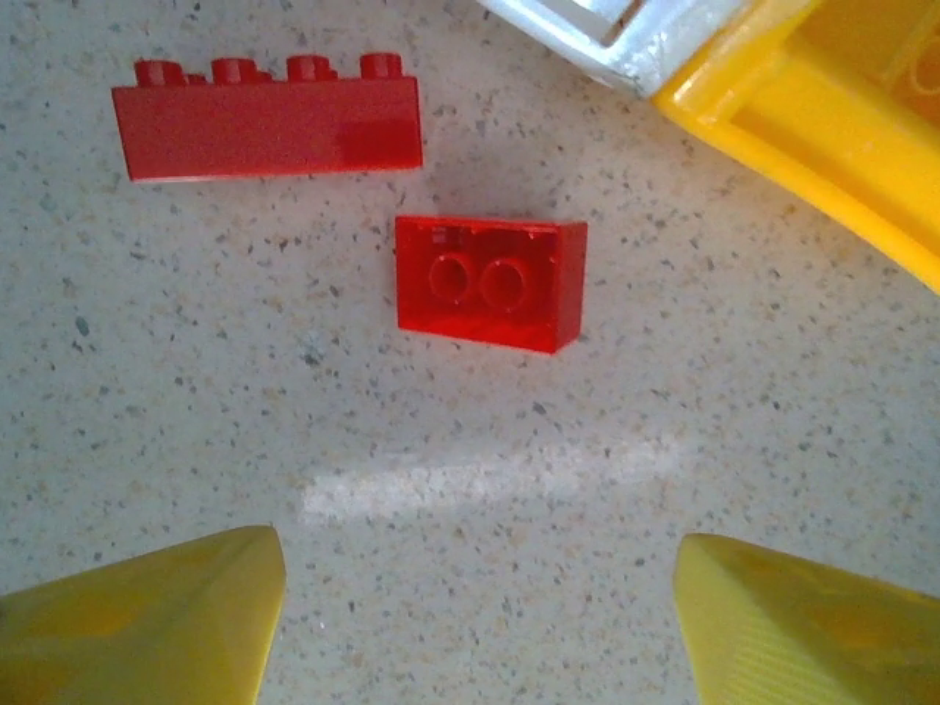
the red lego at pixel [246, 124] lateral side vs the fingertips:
Left.
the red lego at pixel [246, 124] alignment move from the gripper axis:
5.0 cm to the left / 6.1 cm up.
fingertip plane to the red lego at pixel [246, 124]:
6.2 cm.
